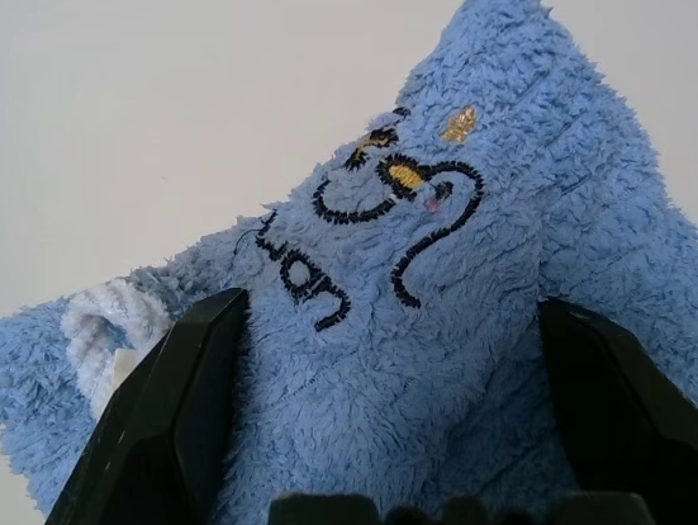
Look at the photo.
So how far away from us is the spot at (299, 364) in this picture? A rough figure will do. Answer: 0.10 m
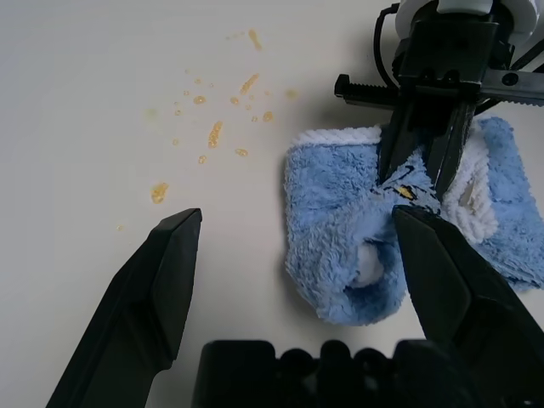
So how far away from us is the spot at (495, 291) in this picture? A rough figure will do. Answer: 0.08 m
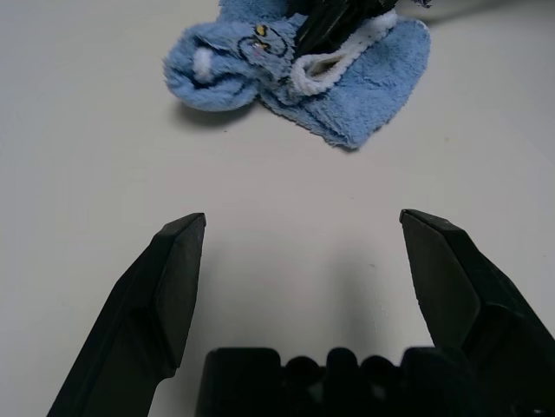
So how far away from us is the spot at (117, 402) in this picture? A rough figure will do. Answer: 0.06 m
